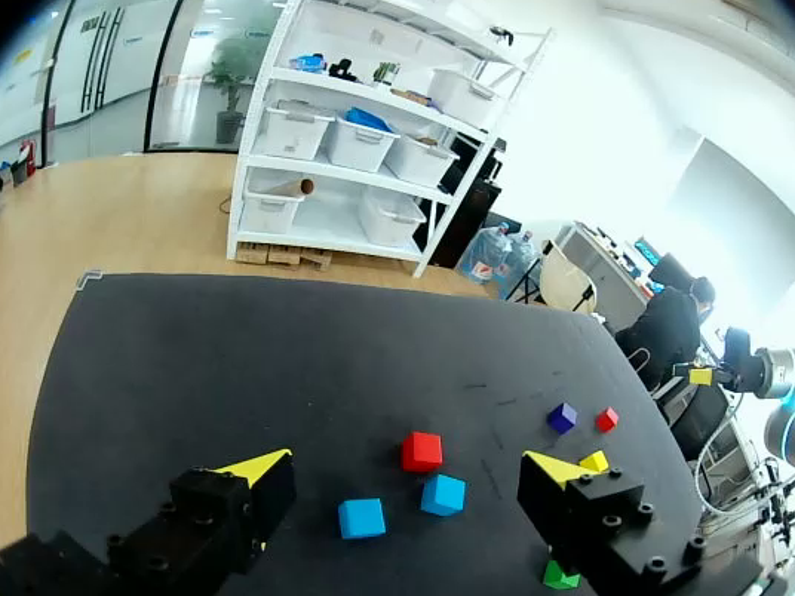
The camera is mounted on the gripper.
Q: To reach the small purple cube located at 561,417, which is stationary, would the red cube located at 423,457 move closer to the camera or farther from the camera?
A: Farther
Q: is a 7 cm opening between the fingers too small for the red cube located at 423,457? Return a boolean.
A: False
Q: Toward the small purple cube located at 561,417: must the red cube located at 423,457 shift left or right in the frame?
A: Right
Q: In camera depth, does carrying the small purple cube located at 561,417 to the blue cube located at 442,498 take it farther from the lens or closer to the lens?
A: Closer
